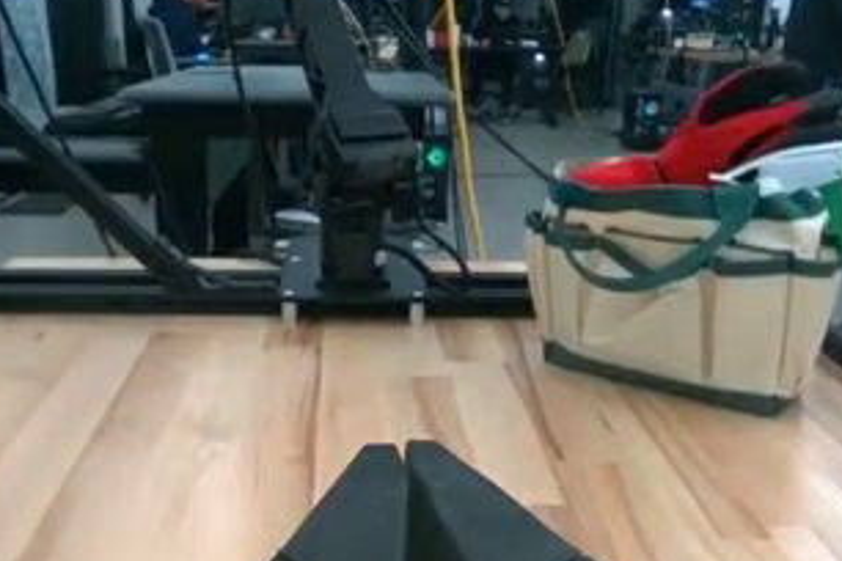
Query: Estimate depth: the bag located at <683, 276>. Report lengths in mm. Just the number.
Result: 559
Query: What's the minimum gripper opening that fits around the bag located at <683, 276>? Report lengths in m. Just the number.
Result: 0.136
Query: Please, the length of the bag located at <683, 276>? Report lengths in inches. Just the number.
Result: 7.7
